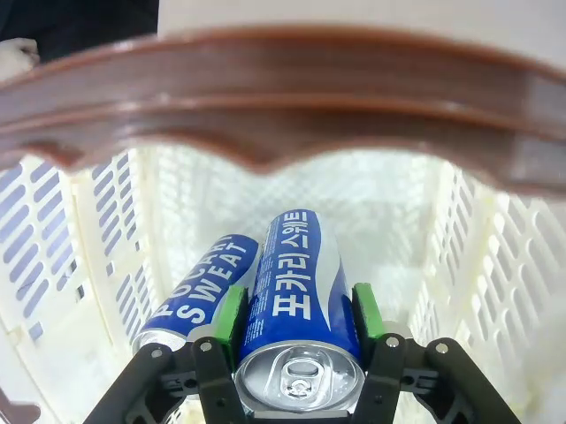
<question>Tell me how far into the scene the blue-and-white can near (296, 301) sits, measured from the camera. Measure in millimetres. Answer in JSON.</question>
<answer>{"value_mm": 121}</answer>
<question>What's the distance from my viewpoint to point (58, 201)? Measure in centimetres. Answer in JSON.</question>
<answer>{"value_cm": 15}</answer>
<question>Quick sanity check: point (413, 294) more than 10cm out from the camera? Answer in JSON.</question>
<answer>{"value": true}</answer>
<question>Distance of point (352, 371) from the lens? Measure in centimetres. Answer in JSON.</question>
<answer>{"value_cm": 10}</answer>
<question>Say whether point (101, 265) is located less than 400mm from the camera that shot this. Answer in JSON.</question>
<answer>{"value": true}</answer>
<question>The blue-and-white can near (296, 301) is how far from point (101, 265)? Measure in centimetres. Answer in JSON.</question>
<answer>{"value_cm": 15}</answer>
